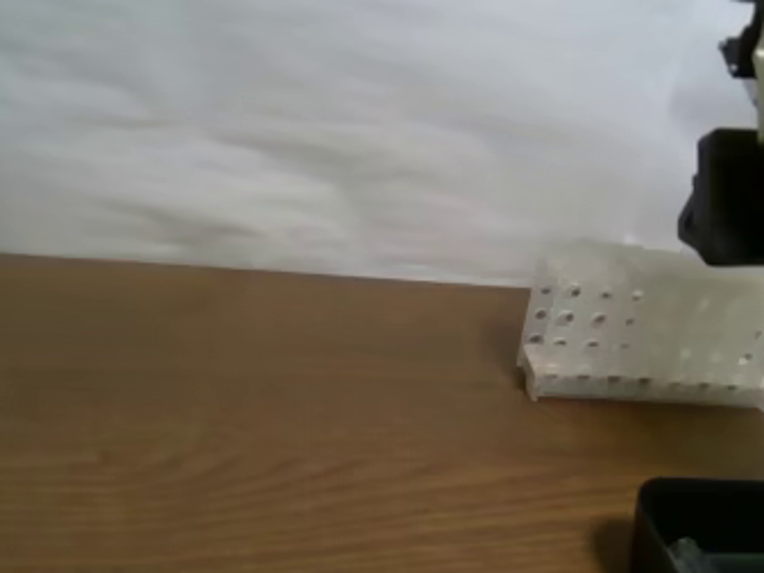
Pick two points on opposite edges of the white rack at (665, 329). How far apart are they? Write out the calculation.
Physical size ≈ 10.3 cm
Edge pixels: (661, 401), (668, 252)
Apparent size = √((668 − 661)² + (401 − 252)²) = 149 px
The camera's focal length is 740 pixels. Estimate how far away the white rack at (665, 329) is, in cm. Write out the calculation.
Depth = focal length × physical size / apparent size = 740 × 10.3 / 149 = 51.2 cm
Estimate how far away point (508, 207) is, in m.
0.622
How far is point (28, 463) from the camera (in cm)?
37.7
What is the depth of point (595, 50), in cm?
56.5
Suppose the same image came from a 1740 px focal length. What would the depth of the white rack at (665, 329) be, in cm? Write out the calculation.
Depth = focal length × physical size / apparent size = 1740 × 10.3 / 149 = 120.3 cm
